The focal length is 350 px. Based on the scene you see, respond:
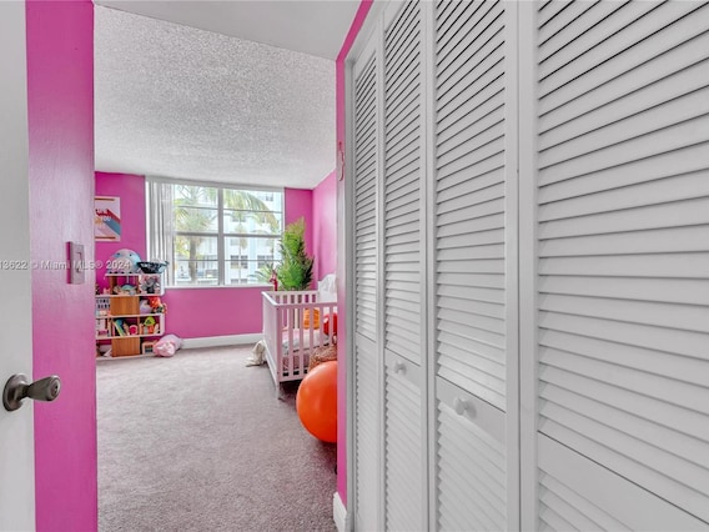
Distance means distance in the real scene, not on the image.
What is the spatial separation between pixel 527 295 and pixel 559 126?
282 millimetres

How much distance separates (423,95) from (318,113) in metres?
2.18

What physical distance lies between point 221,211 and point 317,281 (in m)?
1.78

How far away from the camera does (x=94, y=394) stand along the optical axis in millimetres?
1303

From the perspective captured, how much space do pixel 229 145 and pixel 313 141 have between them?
34.8 inches

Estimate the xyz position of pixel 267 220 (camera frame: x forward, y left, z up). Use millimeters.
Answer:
(5664, 1360, 719)

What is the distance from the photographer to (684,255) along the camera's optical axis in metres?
0.40

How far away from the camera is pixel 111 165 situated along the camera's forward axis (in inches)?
176

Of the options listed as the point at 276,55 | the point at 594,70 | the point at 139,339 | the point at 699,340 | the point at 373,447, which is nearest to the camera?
the point at 699,340

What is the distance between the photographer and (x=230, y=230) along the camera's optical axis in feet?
17.9

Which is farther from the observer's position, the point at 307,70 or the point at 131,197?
the point at 131,197

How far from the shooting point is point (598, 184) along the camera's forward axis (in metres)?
0.50

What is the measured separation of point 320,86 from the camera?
2.50 m

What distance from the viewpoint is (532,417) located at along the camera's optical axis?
60cm

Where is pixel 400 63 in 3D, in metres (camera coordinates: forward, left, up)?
(1.09, -0.14, 0.63)

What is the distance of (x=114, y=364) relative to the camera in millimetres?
4382

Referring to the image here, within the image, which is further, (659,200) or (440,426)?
(440,426)

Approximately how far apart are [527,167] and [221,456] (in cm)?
244

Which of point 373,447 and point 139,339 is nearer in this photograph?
point 373,447

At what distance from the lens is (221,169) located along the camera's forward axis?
458 cm

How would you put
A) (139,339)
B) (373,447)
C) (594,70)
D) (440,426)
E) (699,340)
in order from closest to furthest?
(699,340) → (594,70) → (440,426) → (373,447) → (139,339)

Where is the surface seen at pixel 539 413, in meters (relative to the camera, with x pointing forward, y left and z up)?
(0.59, -0.32, -0.25)

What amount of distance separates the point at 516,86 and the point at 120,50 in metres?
2.36
